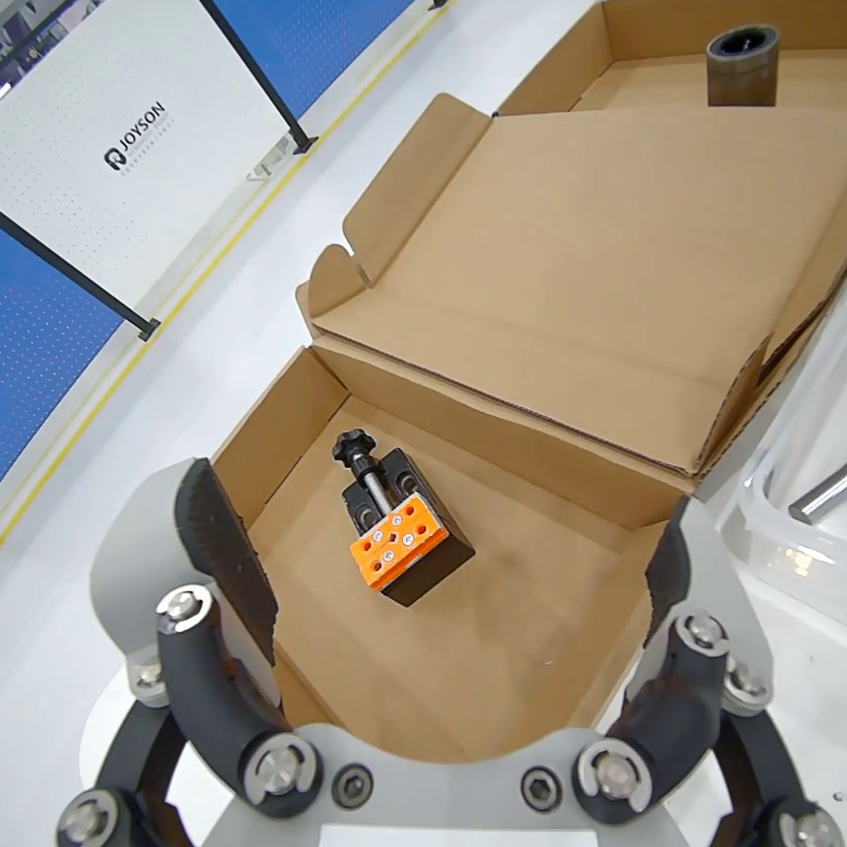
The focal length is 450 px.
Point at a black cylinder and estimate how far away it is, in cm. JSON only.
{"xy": [742, 65], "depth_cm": 30.0}
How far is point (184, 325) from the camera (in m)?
2.158
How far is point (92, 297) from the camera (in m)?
2.088
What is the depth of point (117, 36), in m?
1.697
